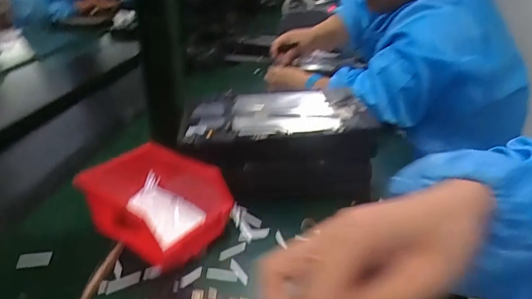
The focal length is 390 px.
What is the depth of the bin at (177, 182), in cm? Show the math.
Edges: (101, 233), (220, 171)
Physical size: about 15.0 cm
Size in pixels = sqrt((220 - 101)^2 + (233 - 171)^2) = 134 px
Distance = focal length * physical size / size in pixels = 390 * 15.0 / 134 = 43.7 cm
